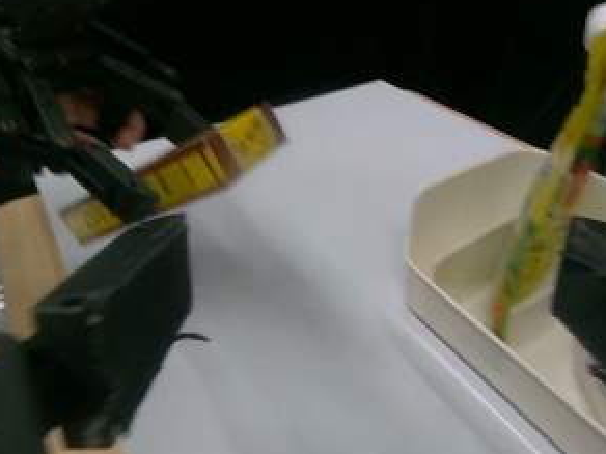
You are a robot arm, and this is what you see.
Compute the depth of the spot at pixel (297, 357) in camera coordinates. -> Around 30.7 cm.
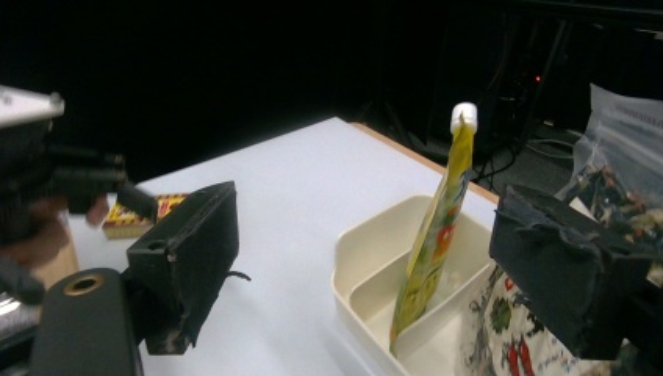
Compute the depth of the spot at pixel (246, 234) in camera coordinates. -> Around 44.4 cm.
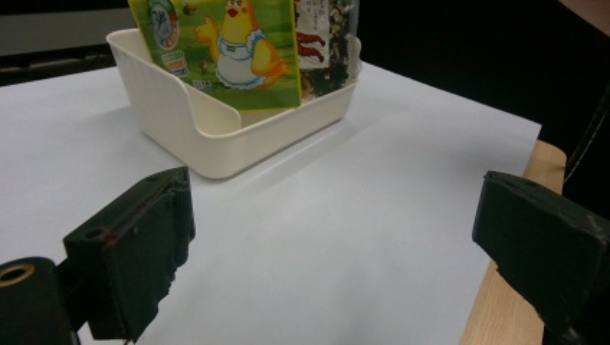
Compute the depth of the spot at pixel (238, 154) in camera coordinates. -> Around 26.0 cm.
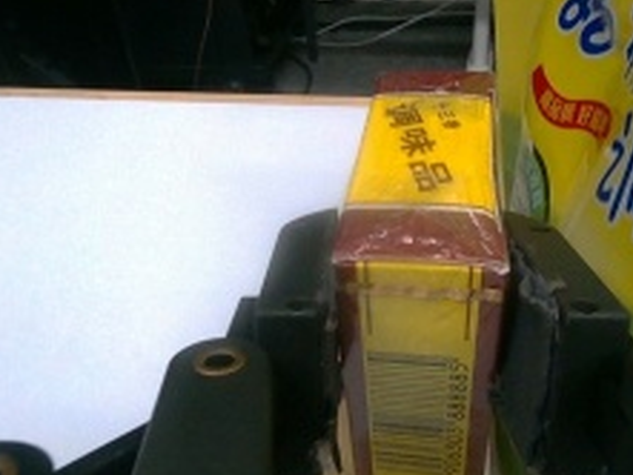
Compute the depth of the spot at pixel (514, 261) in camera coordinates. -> Around 8.8 cm.
